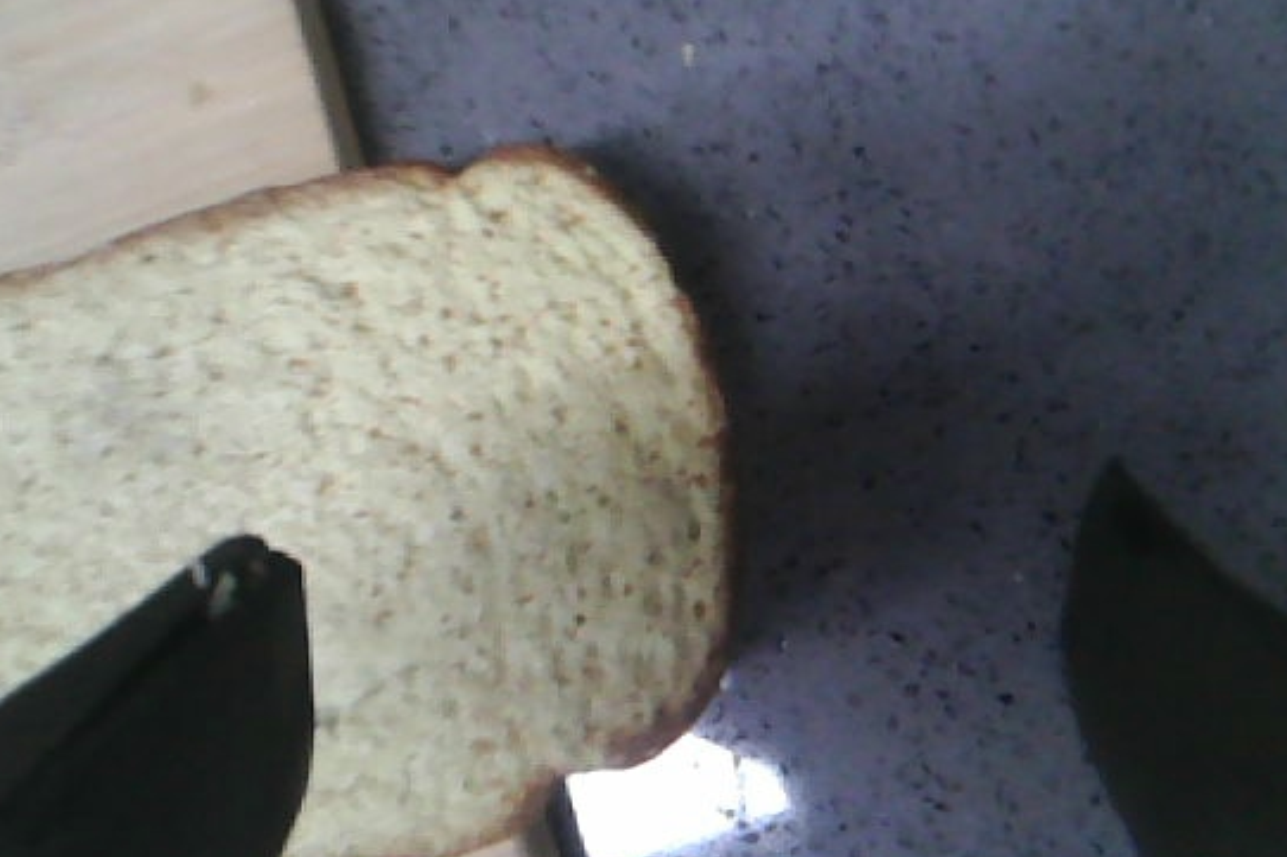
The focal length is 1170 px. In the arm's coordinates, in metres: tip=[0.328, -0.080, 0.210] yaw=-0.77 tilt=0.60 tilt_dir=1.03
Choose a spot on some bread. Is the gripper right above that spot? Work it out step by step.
Bread: at (309, 509)
Where the gripper would land: (769, 582)
Error right in the image ≈ -0.073 m
Error up in the image ≈ 0.014 m
Image right, in the arm's axes = (cos(yaw), sin(yaw)) = (cos(-0.77), sin(-0.77)) = (0.718, -0.696)
Image up, in the arm's axes = (-sin(yaw), cos(yaw)) = (0.696, 0.718)
Move = error right * image right + error up * image up = -0.073 * (0.718, -0.696) + 0.014 * (0.696, 0.718) = (-0.043, 0.061) m
Target = tip + move = (0.328, -0.080) + (-0.043, 0.061) = (0.285, -0.019) m
Distance to move = sqrt((-0.043)^2 + 0.061^2) = 0.075 m
Lined up (within 0.02 m)? 0.075 >= 0.02, so no
